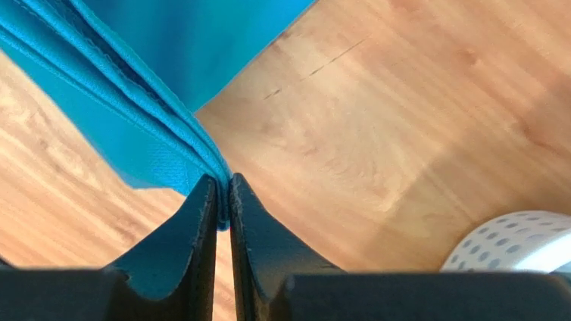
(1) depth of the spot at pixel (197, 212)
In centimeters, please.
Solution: 10.8
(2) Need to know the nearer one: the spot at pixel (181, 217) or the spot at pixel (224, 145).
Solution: spot at pixel (181, 217)
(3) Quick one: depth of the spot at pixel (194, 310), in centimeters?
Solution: 7.1
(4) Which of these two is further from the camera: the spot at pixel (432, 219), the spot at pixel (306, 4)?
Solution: spot at pixel (432, 219)
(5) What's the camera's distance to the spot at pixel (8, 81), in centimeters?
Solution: 25.7
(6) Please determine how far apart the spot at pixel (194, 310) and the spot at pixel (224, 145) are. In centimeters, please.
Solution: 21.1
